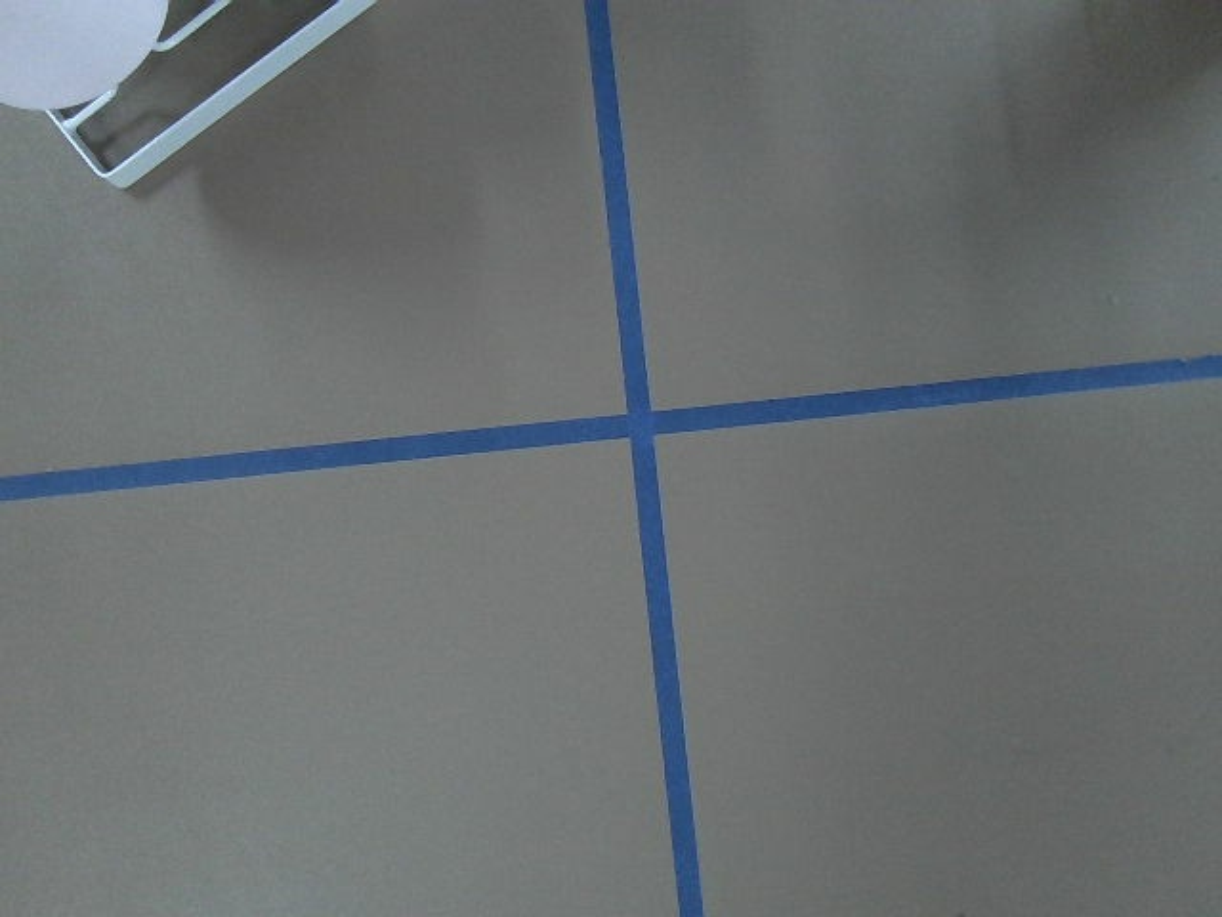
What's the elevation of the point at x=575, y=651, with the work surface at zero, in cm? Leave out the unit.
0.0
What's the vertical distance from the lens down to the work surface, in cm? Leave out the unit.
36.8
